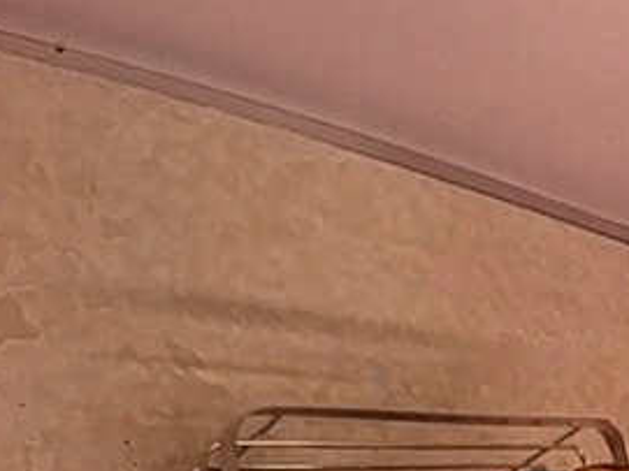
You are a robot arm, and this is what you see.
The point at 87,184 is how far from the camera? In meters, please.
The depth is 0.494 meters.

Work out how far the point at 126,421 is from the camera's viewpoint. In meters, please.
About 0.431 meters.

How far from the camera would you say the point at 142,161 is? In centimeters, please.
Estimated at 52.8 centimeters.

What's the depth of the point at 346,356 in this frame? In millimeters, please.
The point at 346,356 sits about 553 millimeters away.

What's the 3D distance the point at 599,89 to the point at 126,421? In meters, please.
About 0.510 meters.

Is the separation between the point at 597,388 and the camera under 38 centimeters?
No.

